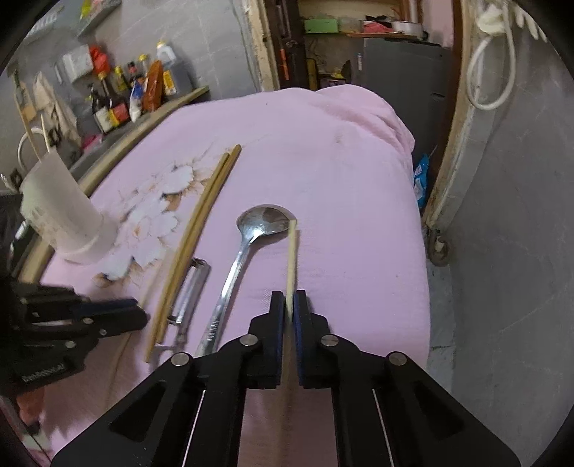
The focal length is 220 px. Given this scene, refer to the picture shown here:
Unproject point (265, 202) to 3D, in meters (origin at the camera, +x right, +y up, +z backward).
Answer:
(-0.017, 0.031, -0.186)

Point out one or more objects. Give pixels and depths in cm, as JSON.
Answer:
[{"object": "grey floor", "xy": [441, 323], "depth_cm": 70.7}, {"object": "steel spoon", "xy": [248, 241], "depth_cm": 15.4}]

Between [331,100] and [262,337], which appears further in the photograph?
[331,100]

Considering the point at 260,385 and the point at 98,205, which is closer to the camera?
the point at 260,385

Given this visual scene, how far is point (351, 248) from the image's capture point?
0.144m

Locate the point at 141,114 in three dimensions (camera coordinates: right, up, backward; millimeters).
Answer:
(-538, 473, -600)

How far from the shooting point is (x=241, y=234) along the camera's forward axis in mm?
161

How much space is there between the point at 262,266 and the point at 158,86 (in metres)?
0.807

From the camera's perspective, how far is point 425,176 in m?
0.908

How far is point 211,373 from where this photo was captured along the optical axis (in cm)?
6.0

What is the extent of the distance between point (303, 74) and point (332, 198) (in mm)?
1451

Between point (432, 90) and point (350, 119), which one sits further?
point (432, 90)

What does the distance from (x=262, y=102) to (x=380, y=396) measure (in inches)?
16.61

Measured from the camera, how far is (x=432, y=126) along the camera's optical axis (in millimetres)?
856

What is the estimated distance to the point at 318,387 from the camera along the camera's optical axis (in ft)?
0.222

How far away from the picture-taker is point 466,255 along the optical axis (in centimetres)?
69.3

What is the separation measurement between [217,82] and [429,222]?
3.659ft

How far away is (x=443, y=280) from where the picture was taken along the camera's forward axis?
81.0 centimetres
